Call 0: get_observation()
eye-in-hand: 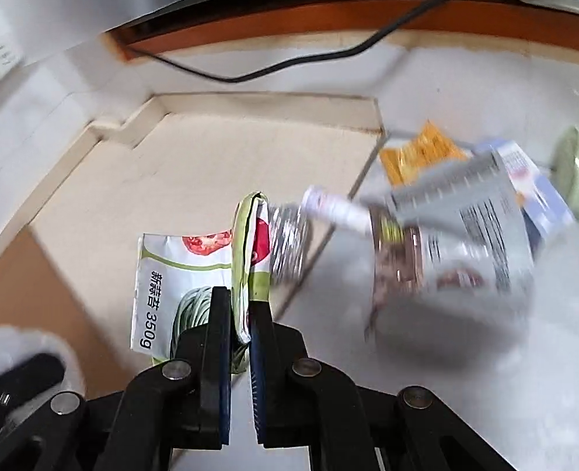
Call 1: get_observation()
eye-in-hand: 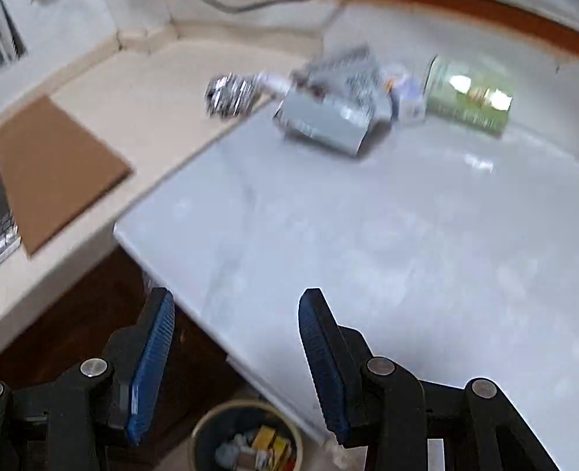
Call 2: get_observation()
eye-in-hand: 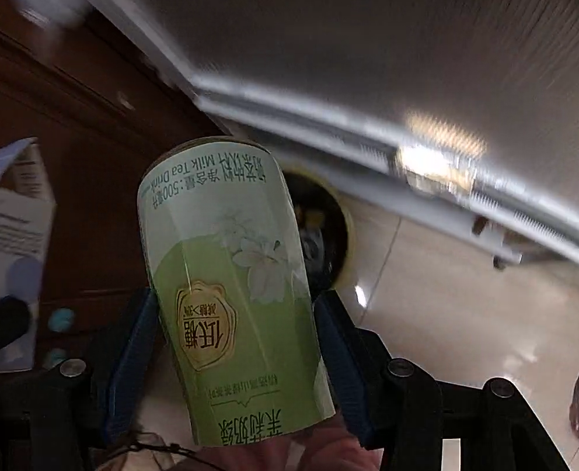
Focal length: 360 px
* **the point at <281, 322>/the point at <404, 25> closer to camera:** point at <281, 322>
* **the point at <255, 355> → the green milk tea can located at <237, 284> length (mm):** 24
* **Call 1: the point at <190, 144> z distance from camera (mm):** 453
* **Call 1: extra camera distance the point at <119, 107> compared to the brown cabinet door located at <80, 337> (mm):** 140
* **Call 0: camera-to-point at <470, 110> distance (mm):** 267
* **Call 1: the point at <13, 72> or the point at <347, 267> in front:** point at <347, 267>
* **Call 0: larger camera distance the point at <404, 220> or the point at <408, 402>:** point at <404, 220>
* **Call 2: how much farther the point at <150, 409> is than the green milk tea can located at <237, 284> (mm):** 650
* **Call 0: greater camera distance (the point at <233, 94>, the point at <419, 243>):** point at <233, 94>
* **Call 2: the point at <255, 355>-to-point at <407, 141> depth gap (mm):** 227
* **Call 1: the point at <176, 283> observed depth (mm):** 329
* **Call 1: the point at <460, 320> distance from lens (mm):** 274
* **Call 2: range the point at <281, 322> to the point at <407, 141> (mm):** 279
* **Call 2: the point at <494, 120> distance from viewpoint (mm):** 250
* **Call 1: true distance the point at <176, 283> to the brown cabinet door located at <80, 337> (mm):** 224
